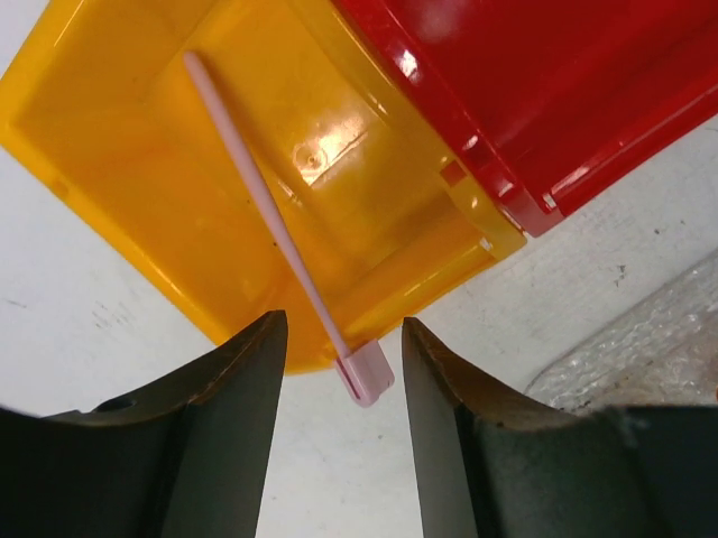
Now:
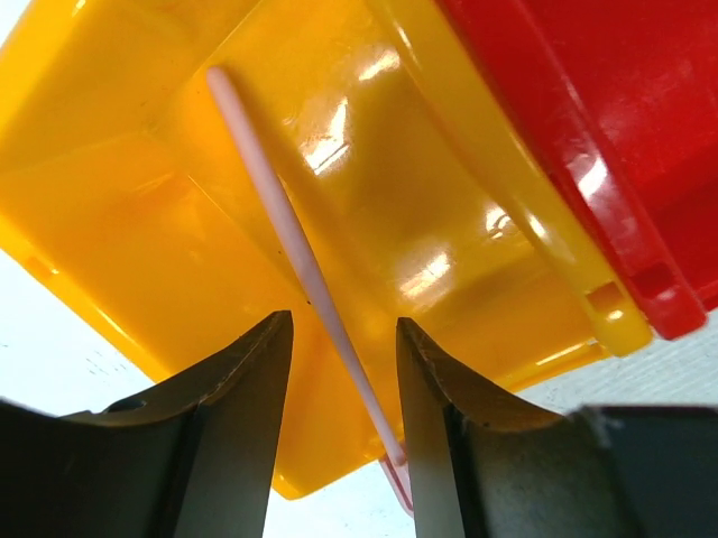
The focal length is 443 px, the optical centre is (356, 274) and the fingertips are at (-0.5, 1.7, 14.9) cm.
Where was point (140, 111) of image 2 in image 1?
[133, 84]
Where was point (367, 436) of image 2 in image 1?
[322, 343]
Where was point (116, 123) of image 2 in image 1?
[114, 90]
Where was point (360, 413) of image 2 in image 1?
[317, 327]
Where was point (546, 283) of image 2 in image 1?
[455, 213]
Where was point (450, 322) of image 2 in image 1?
[386, 253]
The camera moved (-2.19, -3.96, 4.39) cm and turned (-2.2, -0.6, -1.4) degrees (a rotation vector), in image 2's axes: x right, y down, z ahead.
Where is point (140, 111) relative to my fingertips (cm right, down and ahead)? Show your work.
In image 1: (133, 84)
Lens distortion: small
Without the rotation = (133, 84) rotated by (2.2, 0.6, 1.4) degrees = (140, 59)
Disparity in y = 59 − 111 = -52 px
Pixels from centre = 59 − 274 = -215 px
Depth = (focal length × move down − pixels from centre × move ahead) ÷ disparity = (443 × (-3.96) − (-215) × 4.39) ÷ (-52) = (-1754.28 − (-943.85)) ÷ (-52) = -810.43 ÷ (-52) = 15.6 cm
Right of the camera ≈ -7.7 cm
Down from the camera ≈ -5.8 cm
From the fingertips = (right, down, depth) − fingertips = (-7.7, -5.8, 15.6) − (-0.5, 1.7, 14.9) = (-7.2, -7.5, 0.7) cm
Between the fingers? no
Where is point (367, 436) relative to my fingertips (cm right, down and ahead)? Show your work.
In image 1: (322, 343)
Lens distortion: small
Without the rotation = (322, 343) rotated by (2.2, 0.6, 1.4) degrees = (325, 325)
Disparity in y = 325 − 436 = -111 px
Pixels from centre = 325 − 274 = 51 px
Depth = (focal length × move down − pixels from centre × move ahead) ÷ disparity = (443 × (-3.96) − 51 × 4.39) ÷ (-111) = (-1754.28 − 223.89) ÷ (-111) = -1978.17 ÷ (-111) = 17.8 cm
Right of the camera = (x − centre x) × depth ÷ focal length = (367 − 356) × 17.8 ÷ 443 = 0.4 cm
Down from the camera = (y − centre y) × depth ÷ focal length = (436 − 274) × 17.8 ÷ 443 = 6.5 cm
From the fingertips = (right, down, depth) − fingertips = (0.4, 6.5, 17.8) − (-0.5, 1.7, 14.9) = (0.9, 4.8, 2.9) cm
Between the fingers? no
